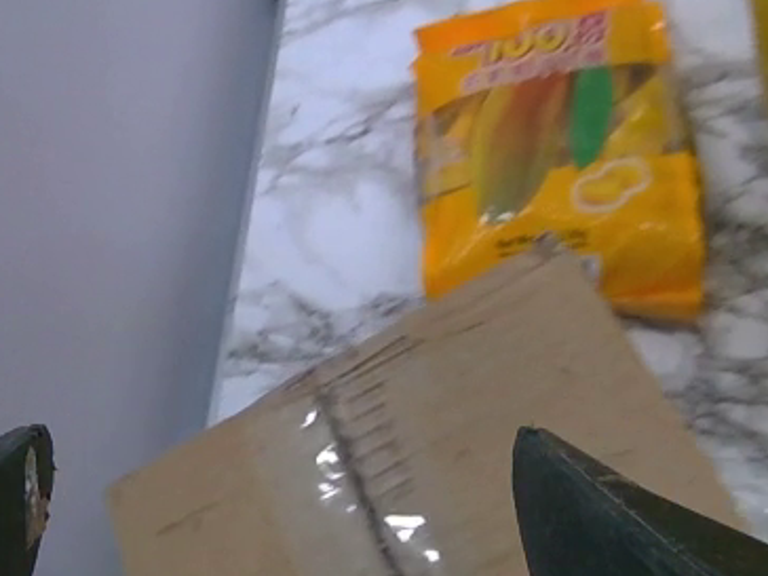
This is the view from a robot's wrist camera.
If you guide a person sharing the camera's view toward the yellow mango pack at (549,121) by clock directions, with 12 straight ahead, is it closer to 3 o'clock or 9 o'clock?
3 o'clock
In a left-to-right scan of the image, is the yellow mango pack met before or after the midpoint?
after
